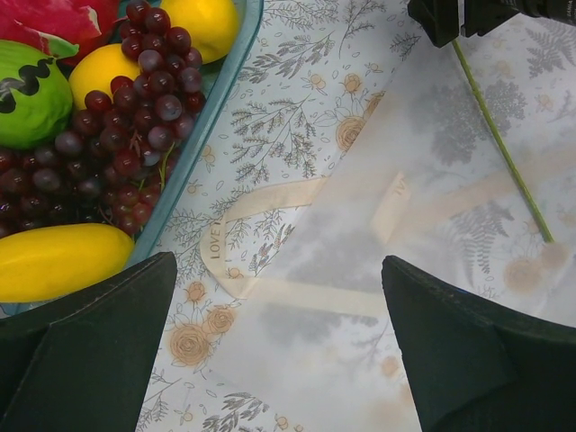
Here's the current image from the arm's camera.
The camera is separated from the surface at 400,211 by 37cm.
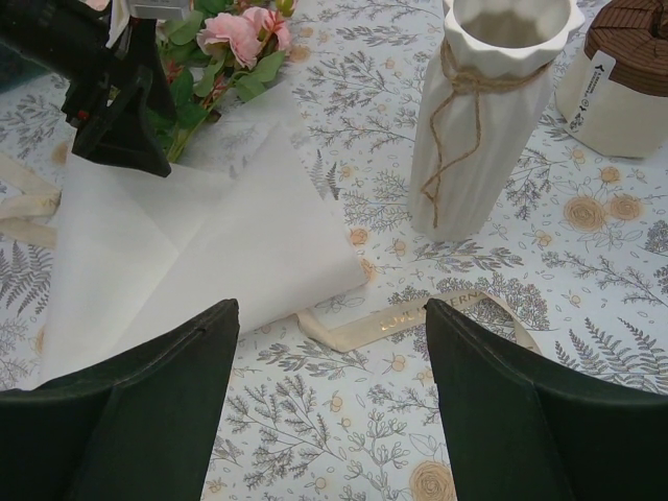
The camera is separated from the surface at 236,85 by 49cm.
